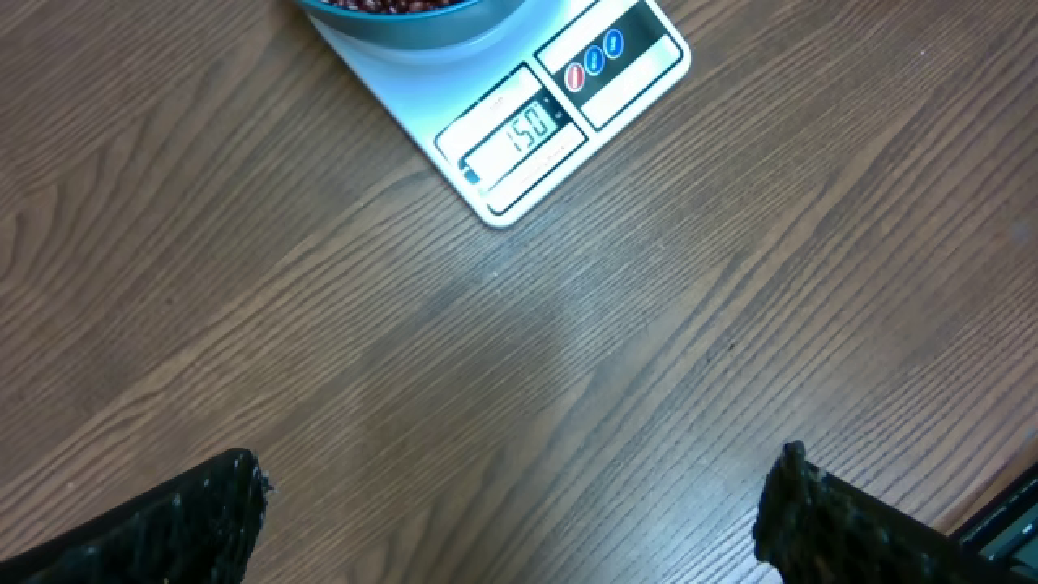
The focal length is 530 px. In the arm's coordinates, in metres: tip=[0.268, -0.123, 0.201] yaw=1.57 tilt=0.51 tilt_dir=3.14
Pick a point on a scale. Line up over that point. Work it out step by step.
Scale: pixel (510, 103)
Spot straight below the gripper: (518, 370)
Offset right in the image ≈ -0.006 m
Offset up in the image ≈ 0.148 m
Image right, in the arm's axes = (cos(yaw), sin(yaw)) = (cos(1.57), sin(1.57)) = (0.001, 1.000)
Image up, in the arm's axes = (-sin(yaw), cos(yaw)) = (-1.000, 0.001)
Move = offset right · image right + offset up · image up = -0.006 · (0.001, 1.000) + 0.148 · (-1.000, 0.001) = (-0.148, -0.006) m
Target = tip + move = (0.268, -0.123) + (-0.148, -0.006) = (0.120, -0.129) m
Length of the move = √((-0.148)² + (-0.006)²) = 0.148 m
Lined up before the move (within 0.02 m)? 0.148 ≥ 0.02, so no
